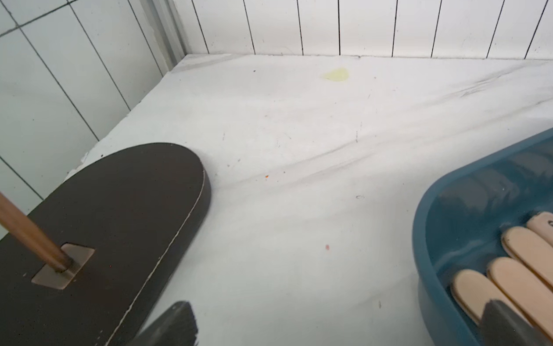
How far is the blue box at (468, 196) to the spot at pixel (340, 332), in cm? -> roughly 10.0 centimetres
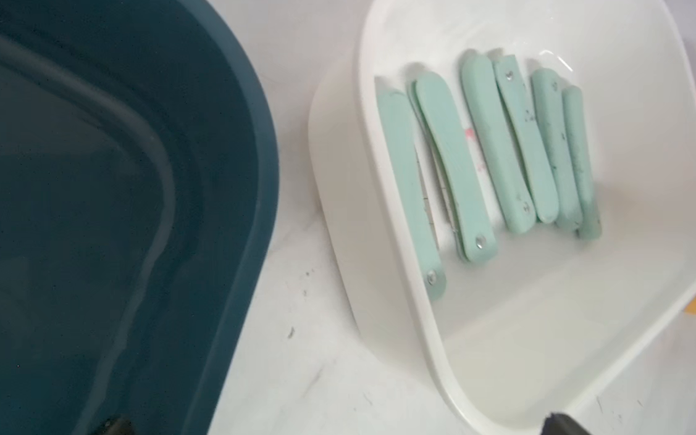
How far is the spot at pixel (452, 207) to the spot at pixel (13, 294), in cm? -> roughly 17.9 centimetres
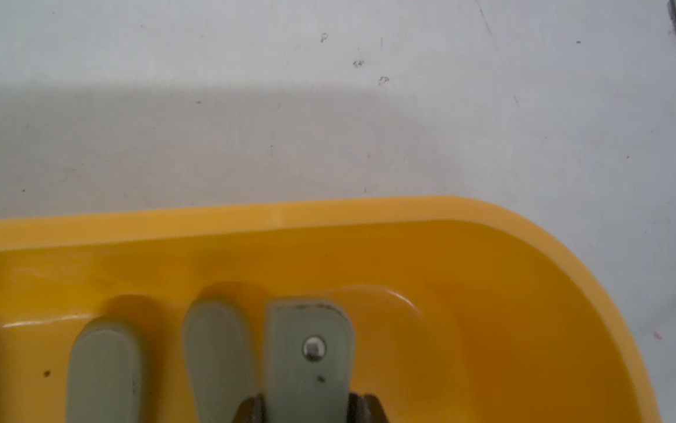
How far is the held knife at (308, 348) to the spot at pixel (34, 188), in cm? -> roughly 10.7 centimetres
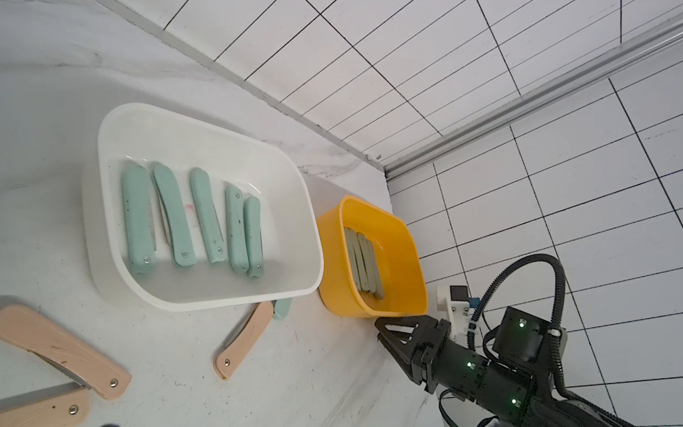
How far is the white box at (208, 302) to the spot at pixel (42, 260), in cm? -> roughly 12.2 centimetres
